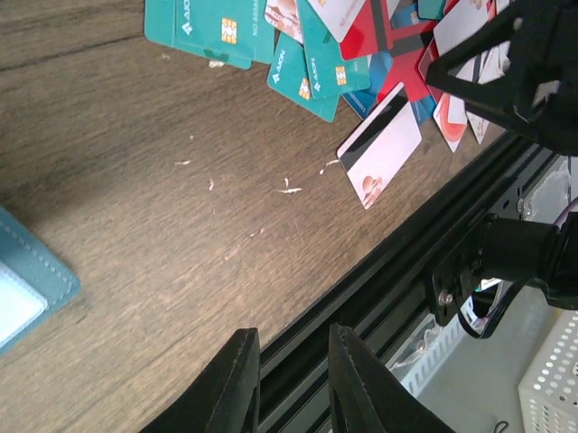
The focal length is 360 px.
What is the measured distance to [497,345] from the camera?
45.5 centimetres

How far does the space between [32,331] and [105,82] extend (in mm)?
105

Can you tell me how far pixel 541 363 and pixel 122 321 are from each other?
62.2 centimetres

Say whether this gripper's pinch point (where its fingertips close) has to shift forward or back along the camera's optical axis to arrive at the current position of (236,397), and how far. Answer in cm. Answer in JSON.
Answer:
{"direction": "back", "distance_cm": 2.9}

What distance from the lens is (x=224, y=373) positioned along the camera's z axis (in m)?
0.07

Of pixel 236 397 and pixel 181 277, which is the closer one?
pixel 236 397

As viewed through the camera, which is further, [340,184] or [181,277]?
[340,184]

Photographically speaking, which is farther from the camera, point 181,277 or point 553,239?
point 553,239

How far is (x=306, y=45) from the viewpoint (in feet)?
0.67

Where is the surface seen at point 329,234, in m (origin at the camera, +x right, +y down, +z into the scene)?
(0.025, 0.010, 0.240)

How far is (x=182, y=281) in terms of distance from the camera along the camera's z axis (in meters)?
0.18

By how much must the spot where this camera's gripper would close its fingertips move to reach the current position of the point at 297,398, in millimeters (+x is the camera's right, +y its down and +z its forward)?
(3, 87, 145)

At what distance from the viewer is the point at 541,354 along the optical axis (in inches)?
21.74

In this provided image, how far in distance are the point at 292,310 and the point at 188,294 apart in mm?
74

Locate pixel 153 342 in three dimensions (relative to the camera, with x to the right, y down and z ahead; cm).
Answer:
(-6.8, 6.0, 17.3)

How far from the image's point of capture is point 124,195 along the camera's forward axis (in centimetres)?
15.5

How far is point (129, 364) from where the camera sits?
0.17 m

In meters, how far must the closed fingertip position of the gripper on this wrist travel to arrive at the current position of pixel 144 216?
0.10

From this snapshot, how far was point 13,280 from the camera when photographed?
127 millimetres

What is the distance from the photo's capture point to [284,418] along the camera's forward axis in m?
0.23

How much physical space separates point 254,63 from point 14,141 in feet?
0.37

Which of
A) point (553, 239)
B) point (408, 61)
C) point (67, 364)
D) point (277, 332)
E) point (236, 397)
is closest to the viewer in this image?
point (236, 397)

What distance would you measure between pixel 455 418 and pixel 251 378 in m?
0.42

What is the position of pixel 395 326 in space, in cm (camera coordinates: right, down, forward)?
(8.8, 9.1, 30.3)

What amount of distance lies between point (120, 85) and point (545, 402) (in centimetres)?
63.5

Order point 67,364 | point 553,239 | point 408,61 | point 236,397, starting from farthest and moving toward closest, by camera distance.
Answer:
1. point 553,239
2. point 408,61
3. point 67,364
4. point 236,397

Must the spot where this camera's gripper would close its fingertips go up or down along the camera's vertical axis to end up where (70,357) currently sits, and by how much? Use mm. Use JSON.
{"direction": "down", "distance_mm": 25}
